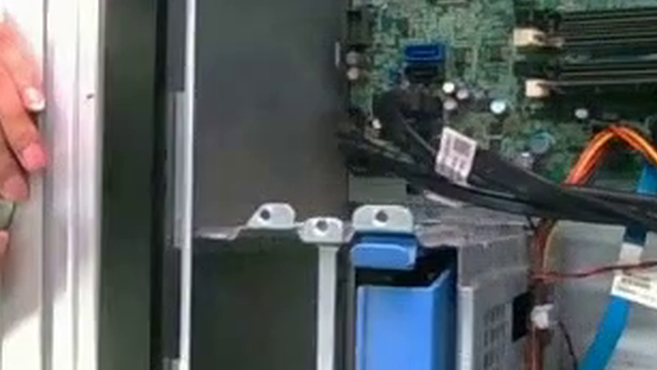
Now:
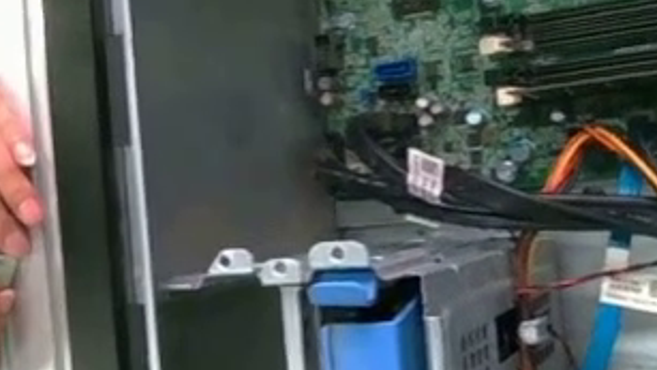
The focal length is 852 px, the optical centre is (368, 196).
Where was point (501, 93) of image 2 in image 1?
[531, 84]
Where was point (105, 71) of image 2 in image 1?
[166, 16]
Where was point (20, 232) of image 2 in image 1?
[20, 176]
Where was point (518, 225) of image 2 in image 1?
[539, 213]
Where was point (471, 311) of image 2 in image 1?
[495, 288]
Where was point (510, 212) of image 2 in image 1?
[534, 199]
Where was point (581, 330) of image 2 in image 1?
[583, 322]
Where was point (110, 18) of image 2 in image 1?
out of view
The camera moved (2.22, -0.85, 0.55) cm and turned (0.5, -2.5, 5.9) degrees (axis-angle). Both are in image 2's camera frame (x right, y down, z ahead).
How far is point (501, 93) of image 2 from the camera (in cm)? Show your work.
Same point in image 1: (531, 84)
Lens distortion: small
Corrected for the turn = (531, 84) rotated by (-0.5, 2.5, -5.9) degrees = (557, 72)
Shift in x = 557 - 501 = 56 px
Pixels from centre = 557 - 368 = 189 px
Depth = (focal length * move right - pixels from centre * move ahead) / shift = (852 * 2.22 - 189 * 0.55) / 56 = (1891.44 - 103.95) / 56 = 1787.49 / 56 = 31.9 cm
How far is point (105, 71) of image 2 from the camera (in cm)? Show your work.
Same point in image 1: (166, 16)
Lens distortion: small
Corrected for the turn = (166, 16) rotated by (-0.5, 2.5, -5.9) degrees = (188, 45)
Shift in x = 188 - 105 = 83 px
Pixels from centre = 188 - 368 = -180 px
Depth = (focal length * move right - pixels from centre * move ahead) / shift = (852 * 2.22 - (-180) * 0.55) / 83 = (1891.44 - (-99)) / 83 = 1990.44 / 83 = 24.0 cm
